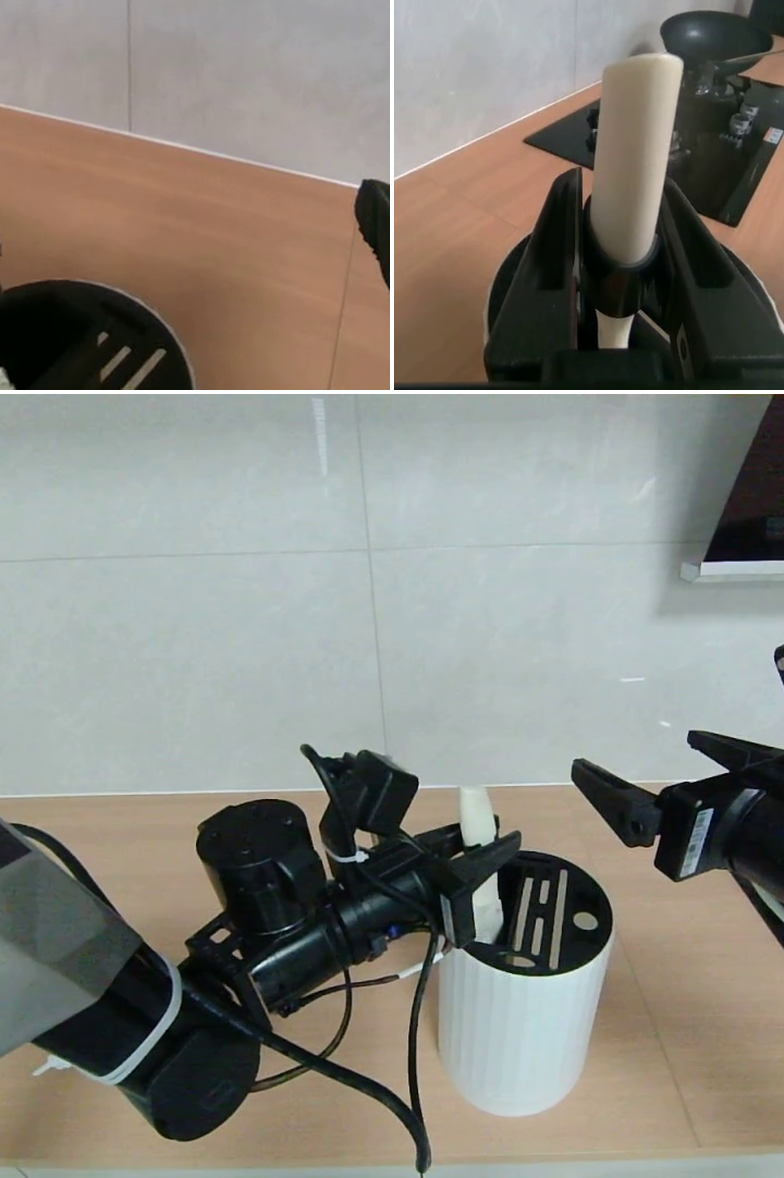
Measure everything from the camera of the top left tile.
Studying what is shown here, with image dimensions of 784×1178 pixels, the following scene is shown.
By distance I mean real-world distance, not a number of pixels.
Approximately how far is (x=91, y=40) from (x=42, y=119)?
0.17 metres

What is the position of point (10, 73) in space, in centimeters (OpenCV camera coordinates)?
(-27.1, -17.9, 76.9)

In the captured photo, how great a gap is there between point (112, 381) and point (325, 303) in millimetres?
354

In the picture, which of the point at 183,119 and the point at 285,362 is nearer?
the point at 285,362

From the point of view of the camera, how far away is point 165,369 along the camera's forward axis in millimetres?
287

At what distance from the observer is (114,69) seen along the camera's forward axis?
0.71m

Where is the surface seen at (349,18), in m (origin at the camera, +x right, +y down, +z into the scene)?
(0.155, -0.179, 0.580)

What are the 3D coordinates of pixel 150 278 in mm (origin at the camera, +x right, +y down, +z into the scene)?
(-51, 94, 601)

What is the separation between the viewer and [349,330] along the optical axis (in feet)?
1.84

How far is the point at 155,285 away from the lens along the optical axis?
592mm

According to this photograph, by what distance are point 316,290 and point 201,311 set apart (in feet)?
0.42

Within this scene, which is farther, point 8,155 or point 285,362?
point 8,155

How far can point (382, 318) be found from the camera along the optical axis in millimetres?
576

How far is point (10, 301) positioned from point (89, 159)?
455mm

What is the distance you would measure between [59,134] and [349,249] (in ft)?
1.38

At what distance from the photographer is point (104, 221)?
26.42 inches

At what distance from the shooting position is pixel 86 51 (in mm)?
706

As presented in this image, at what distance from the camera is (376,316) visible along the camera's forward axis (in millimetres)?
578

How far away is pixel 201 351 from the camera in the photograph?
52.9 centimetres

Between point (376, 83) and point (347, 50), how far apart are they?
0.05 metres
